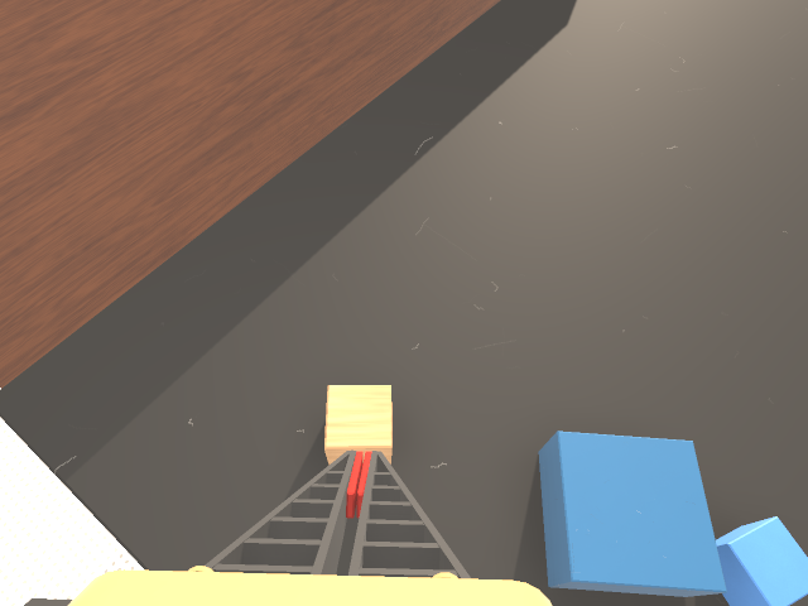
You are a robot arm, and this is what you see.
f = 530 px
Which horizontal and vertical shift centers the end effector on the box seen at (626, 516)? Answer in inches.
Right by 5.4 inches, down by 3.4 inches.
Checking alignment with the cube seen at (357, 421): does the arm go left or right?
Left.
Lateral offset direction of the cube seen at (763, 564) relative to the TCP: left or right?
Right.
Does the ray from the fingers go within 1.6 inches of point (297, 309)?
No.
